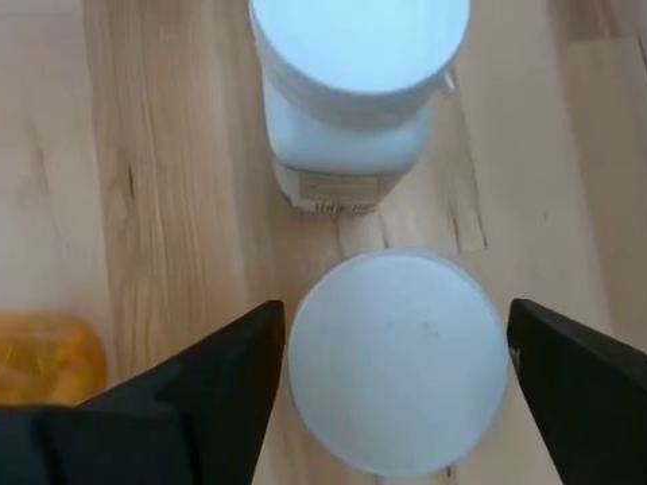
### If you were moving the orange bottle seen at (11, 357) instead, would you move it left or right, as the camera sees it, to put it dead centre?
right

### Which direction, right or left in the image, do you nudge the orange bottle seen at (11, 357) to move it farther from the round white cap seen at (368, 46)?
left

### In image coordinates where y increases downward, which object has the smaller y value: the orange bottle seen at (11, 357) or the round white cap seen at (368, 46)?
the round white cap

